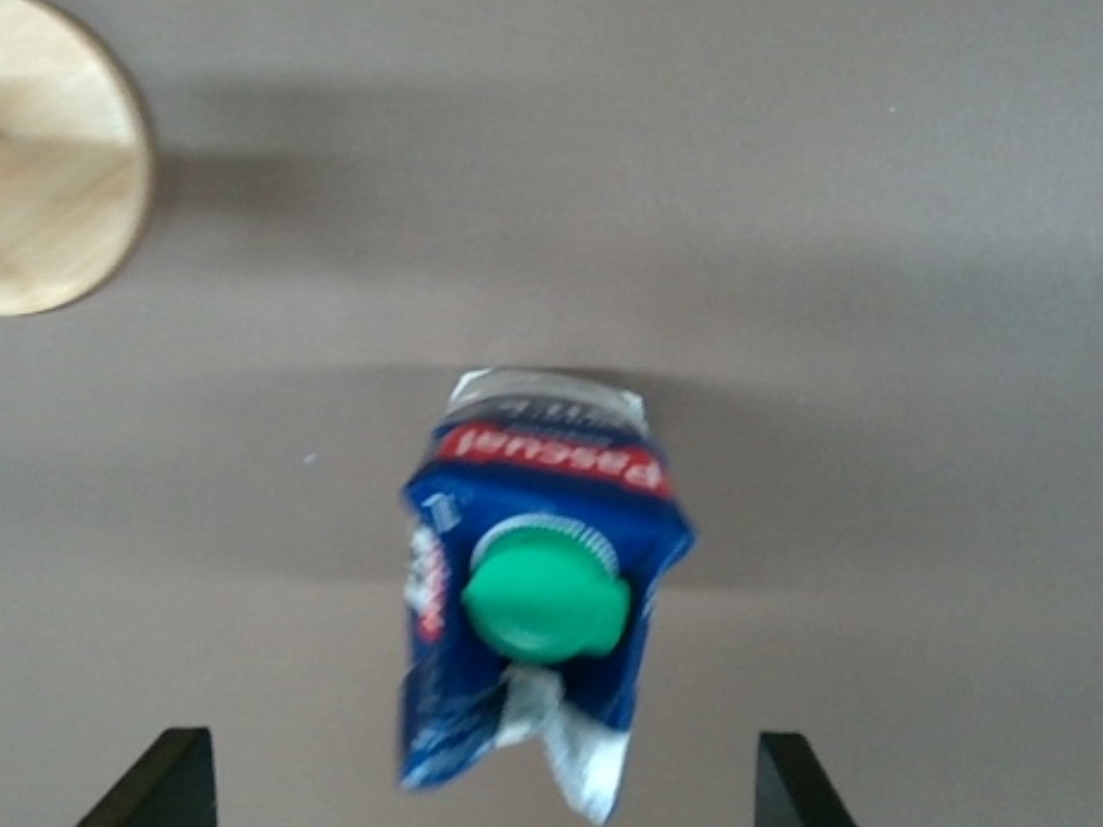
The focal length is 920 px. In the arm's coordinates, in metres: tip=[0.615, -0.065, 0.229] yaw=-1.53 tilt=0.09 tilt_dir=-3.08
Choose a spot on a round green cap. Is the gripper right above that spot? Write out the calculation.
Round green cap: pixel (543, 600)
Where the gripper would land: (497, 668)
Offset right in the image ≈ 0.011 m
Offset up in the image ≈ 0.019 m
Image right, in the arm's axes = (cos(yaw), sin(yaw)) = (cos(-1.53), sin(-1.53)) = (0.041, -0.999)
Image up, in the arm's axes = (-sin(yaw), cos(yaw)) = (0.999, 0.041)
Move = offset right × image right + offset up × image up = 0.011 × (0.041, -0.999) + 0.019 × (0.999, 0.041) = (0.019, -0.010) m
Target = tip + move = (0.615, -0.065) + (0.019, -0.010) = (0.634, -0.075) m
Length of the move = √(0.019² + (-0.010)²) = 0.021 m
Lined up (within 0.02 m)? 0.021 ≥ 0.02, so no
